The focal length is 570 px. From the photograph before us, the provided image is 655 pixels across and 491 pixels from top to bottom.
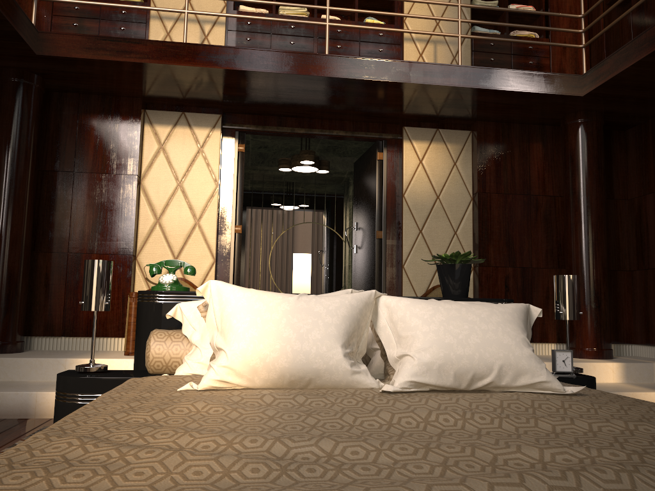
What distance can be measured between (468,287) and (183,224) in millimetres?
2643

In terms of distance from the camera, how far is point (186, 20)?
3863mm

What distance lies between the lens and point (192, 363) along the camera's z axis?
180cm

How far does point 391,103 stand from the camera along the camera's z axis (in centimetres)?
438

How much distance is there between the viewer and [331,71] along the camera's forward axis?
3.92 meters

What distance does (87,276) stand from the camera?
78.1 inches

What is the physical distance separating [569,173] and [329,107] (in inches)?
78.0

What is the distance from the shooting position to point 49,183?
4.21m

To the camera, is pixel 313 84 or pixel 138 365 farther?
pixel 313 84

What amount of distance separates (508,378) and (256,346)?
68 cm

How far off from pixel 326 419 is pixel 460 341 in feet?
1.88

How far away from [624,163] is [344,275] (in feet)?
9.98

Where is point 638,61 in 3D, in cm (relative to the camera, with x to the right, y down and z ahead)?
(196, -116, 359)

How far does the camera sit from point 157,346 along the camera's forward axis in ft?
6.36

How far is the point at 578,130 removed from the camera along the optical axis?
14.7ft

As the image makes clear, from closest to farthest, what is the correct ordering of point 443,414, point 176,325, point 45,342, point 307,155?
1. point 443,414
2. point 176,325
3. point 45,342
4. point 307,155

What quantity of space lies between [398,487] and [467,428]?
449 millimetres

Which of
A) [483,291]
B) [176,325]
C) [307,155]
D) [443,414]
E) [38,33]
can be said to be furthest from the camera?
[307,155]

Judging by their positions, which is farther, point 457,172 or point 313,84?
point 457,172

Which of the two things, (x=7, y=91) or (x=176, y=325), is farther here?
(x=7, y=91)

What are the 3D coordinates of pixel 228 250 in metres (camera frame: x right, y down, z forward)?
(-0.79, 0.04, 4.56)

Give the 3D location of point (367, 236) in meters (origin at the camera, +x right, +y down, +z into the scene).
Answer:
(0.35, -0.08, 5.03)

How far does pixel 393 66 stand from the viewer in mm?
3991
